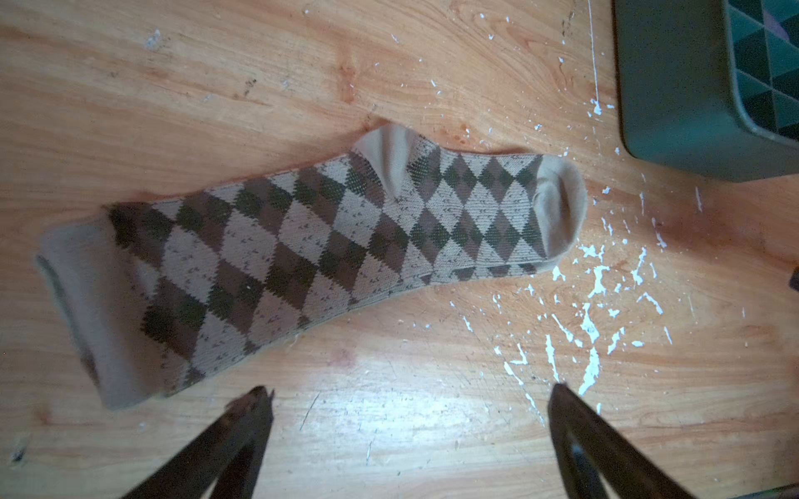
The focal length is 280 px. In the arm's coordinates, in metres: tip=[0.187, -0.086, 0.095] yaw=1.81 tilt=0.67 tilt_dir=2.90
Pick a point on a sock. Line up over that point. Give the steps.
Sock: at (181, 281)
Going straight down, the gripper lands at: (354, 344)
Error right in the image ≈ -0.088 m
Error up in the image ≈ 0.037 m
Image right, in the arm's axes = (cos(yaw), sin(yaw)) = (cos(1.81), sin(1.81)) = (-0.237, 0.972)
Image up, in the arm's axes = (-sin(yaw), cos(yaw)) = (-0.972, -0.237)
Move = error right × image right + error up × image up = -0.088 × (-0.237, 0.972) + 0.037 × (-0.972, -0.237) = (-0.015, -0.094) m
Goal = tip + move = (0.187, -0.086) + (-0.015, -0.094) = (0.172, -0.180) m
Distance to move = √((-0.015)² + (-0.094)²) = 0.095 m
Lined up before the move (within 0.02 m)? 0.095 ≥ 0.02, so no
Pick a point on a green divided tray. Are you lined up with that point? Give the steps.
Green divided tray: at (708, 56)
Going straight down, the gripper lands at: (354, 344)
Error right in the image ≈ 0.257 m
Error up in the image ≈ 0.198 m
Image right, in the arm's axes = (cos(yaw), sin(yaw)) = (cos(1.81), sin(1.81)) = (-0.237, 0.972)
Image up, in the arm's axes = (-sin(yaw), cos(yaw)) = (-0.972, -0.237)
Move = error right × image right + error up × image up = 0.257 × (-0.237, 0.972) + 0.198 × (-0.972, -0.237) = (-0.253, 0.203) m
Goal = tip + move = (0.187, -0.086) + (-0.253, 0.203) = (-0.066, 0.117) m
Distance to move = √((-0.253)² + 0.203²) = 0.324 m
Lined up (within 0.02 m)? 0.324 ≥ 0.02, so no
